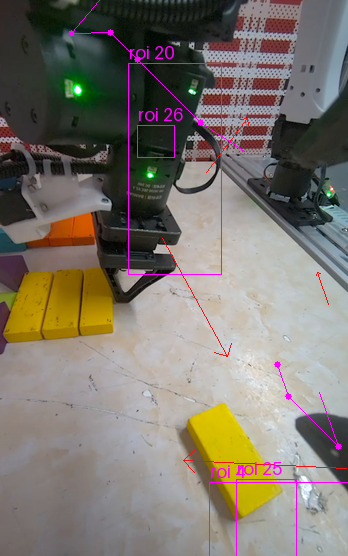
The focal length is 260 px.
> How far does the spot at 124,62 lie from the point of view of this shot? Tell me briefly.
The depth is 13.9 cm.
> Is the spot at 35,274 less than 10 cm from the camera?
no
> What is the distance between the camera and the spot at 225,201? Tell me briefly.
Looks like 50.8 cm.
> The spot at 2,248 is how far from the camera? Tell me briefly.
Somewhere near 33.6 cm.
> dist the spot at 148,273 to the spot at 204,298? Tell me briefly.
Just about 7.5 cm.
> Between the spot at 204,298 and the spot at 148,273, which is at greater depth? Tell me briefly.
The spot at 204,298 is further away.
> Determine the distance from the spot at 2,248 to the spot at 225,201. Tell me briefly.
Roughly 36.7 cm.
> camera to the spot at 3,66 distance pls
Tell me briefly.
About 13.6 cm from the camera.
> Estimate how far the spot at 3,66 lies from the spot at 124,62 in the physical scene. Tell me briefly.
About 5.9 cm.
